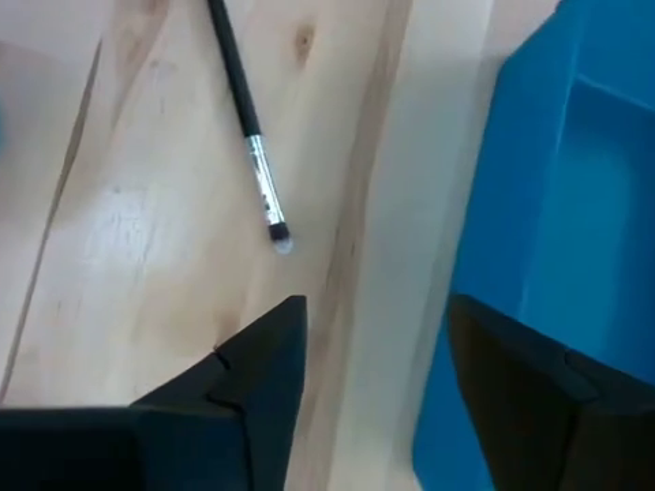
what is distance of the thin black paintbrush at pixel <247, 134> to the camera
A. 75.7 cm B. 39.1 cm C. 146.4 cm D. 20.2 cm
D
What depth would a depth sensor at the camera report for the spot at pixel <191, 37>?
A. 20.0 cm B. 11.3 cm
A
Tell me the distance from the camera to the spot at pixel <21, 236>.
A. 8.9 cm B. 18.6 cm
B
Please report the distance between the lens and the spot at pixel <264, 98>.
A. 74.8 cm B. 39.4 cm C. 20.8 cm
C
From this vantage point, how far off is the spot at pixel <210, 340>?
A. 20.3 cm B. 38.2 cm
A
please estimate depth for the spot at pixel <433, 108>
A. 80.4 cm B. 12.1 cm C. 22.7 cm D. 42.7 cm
C
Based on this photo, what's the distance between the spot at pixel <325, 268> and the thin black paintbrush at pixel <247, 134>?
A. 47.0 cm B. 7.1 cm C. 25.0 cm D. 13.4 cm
B
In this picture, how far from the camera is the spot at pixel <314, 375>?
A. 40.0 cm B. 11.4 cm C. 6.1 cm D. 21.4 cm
D
